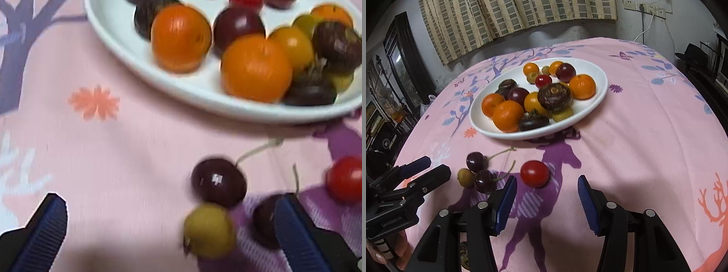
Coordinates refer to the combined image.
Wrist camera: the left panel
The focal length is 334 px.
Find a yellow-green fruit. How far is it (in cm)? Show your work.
Pixel: (209, 230)
Edge pixels: (182, 231), (235, 231)
Apparent size = 235 − 182 = 53 px
Real size ≈ 2.4 cm
Distance = focal length × real size / apparent size = 334 × 2.4 / 53 = 15.1 cm
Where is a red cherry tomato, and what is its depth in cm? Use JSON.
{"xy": [350, 180], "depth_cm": 17.3}
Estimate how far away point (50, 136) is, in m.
0.19
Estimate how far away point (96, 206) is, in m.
0.17
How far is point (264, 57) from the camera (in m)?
0.19
